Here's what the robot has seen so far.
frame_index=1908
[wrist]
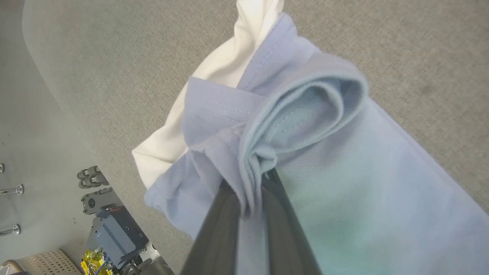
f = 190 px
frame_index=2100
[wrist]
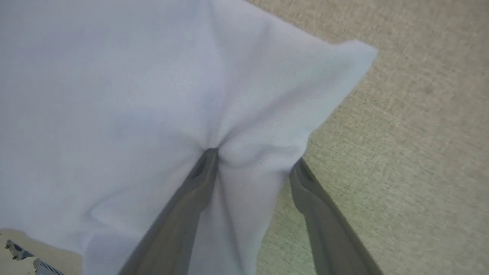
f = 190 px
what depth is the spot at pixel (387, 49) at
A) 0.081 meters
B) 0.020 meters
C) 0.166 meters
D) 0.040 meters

A)

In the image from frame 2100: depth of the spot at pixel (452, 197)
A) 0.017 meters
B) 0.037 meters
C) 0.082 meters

C)

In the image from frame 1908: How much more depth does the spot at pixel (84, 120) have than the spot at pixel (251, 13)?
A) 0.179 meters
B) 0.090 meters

B)

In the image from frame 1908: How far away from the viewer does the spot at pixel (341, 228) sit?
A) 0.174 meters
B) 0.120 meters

B)

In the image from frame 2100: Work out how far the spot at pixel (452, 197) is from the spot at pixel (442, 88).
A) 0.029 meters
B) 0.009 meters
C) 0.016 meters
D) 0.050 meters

D)

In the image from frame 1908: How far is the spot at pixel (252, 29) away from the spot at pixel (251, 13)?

0.010 meters

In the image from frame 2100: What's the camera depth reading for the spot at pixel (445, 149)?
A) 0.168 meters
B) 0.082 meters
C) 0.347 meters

B)

